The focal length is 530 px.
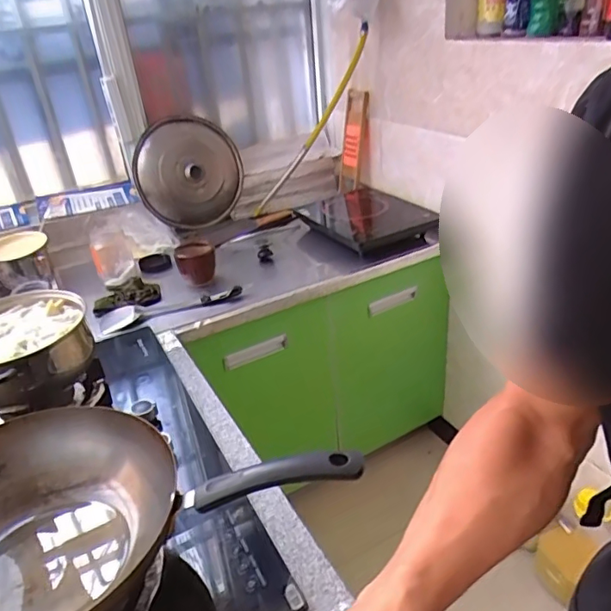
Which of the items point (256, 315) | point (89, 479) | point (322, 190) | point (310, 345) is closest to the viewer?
point (89, 479)

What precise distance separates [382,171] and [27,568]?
1.388m

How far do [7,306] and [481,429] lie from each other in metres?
0.872

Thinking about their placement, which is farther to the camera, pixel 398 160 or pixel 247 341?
pixel 398 160

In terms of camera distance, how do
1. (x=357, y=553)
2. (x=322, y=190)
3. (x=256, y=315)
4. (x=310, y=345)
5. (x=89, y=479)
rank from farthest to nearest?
1. (x=322, y=190)
2. (x=357, y=553)
3. (x=310, y=345)
4. (x=256, y=315)
5. (x=89, y=479)

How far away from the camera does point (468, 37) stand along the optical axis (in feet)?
4.184

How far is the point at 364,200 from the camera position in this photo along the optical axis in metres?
1.666

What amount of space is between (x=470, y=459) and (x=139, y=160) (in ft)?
4.403

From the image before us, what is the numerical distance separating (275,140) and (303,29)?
1.126 feet

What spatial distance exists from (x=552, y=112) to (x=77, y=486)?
3.553 ft

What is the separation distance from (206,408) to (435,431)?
3.970ft

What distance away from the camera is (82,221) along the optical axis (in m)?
1.523

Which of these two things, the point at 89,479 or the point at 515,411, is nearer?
the point at 515,411

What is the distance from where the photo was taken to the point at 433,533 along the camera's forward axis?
40.4cm

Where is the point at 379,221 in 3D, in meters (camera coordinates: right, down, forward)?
(0.208, -0.235, 1.478)

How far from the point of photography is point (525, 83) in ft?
3.642

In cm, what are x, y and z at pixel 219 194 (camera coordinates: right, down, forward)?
(-27.6, -35.3, 168.4)

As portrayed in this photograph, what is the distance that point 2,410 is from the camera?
85.0 cm

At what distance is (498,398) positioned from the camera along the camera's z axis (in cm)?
44.6

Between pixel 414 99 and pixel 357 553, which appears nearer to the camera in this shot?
pixel 414 99

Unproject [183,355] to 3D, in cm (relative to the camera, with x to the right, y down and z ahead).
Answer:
(-24.7, 10.2, 107.3)

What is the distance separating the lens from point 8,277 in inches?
49.48

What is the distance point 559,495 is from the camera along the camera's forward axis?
16.57 inches
